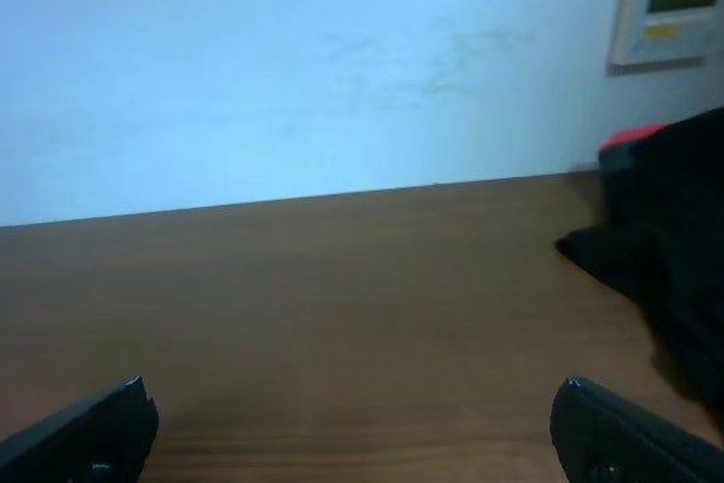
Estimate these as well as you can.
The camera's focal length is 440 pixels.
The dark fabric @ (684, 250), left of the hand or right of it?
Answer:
right
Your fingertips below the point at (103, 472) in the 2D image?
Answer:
no
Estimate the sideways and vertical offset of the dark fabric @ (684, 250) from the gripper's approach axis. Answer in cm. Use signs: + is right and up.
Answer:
(26.4, -7.9)
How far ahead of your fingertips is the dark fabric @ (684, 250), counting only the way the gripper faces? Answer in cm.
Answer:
23.9
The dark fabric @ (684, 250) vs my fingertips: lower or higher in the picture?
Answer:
higher
